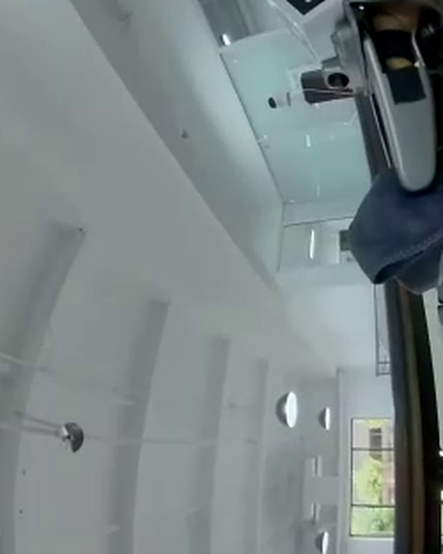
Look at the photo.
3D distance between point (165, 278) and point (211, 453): 2.99 m.
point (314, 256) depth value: 4.56 m.
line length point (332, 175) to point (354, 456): 6.39 m.
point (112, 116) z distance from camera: 2.24 m.
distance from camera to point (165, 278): 4.20 m.
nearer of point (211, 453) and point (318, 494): Point (211, 453).
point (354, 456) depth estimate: 5.03 m.
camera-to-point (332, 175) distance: 4.40 m.
